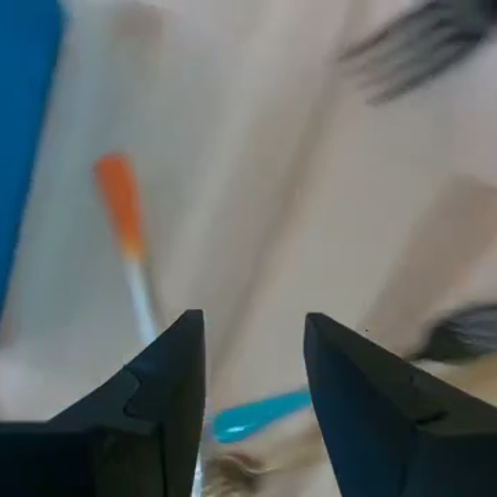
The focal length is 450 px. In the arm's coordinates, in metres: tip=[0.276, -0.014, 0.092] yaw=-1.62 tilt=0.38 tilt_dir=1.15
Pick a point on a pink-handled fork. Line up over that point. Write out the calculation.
Pink-handled fork: pixel (126, 249)
Spot straight below the gripper: (318, 248)
Gap right in the image ≈ -0.103 m
Gap up in the image ≈ -0.007 m
Image right, in the arm's axes = (cos(yaw), sin(yaw)) = (cos(-1.62), sin(-1.62)) = (-0.049, -0.999)
Image up, in the arm's axes = (-sin(yaw), cos(yaw)) = (0.999, -0.049)
Move = gap right * image right + gap up * image up = -0.103 * (-0.049, -0.999) + (-0.007) * (0.999, -0.049) = (-0.002, 0.103) m
New position = tip + move = (0.276, -0.014) + (-0.002, 0.103) = (0.274, 0.089) m
Distance to move = sqrt((-0.002)^2 + 0.103^2) = 0.103 m
Lined up before the move (within 0.02 m)? 0.103 >= 0.02, so no
